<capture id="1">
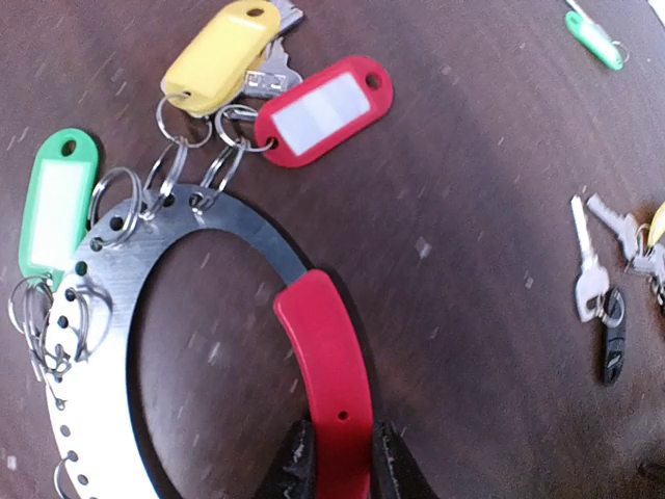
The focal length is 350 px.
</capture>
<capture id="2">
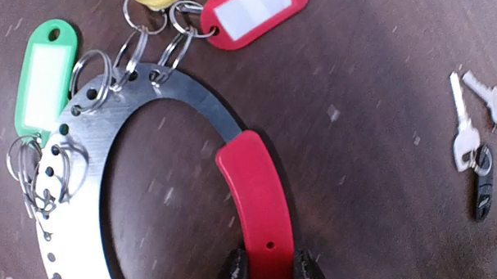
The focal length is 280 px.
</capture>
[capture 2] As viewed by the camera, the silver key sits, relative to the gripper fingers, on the right.
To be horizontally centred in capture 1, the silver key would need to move left.
